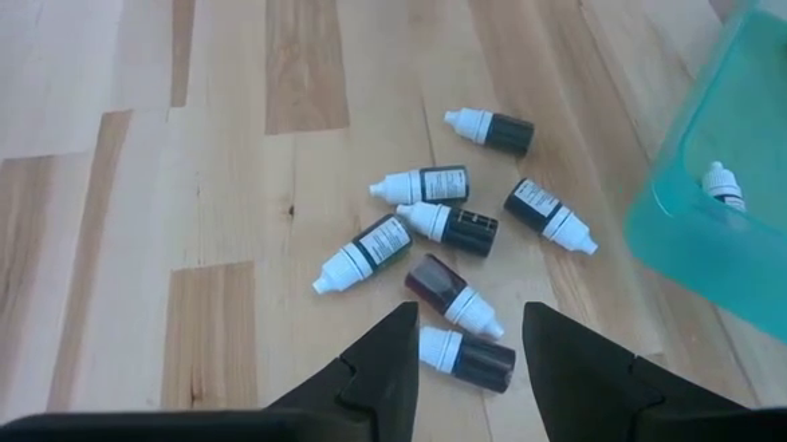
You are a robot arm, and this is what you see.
(1) Measure how far the scattered dark bottles at pixel column 453, row 229 is from the gripper's fingertips.
(a) 10 cm (b) 4 cm
Solution: a
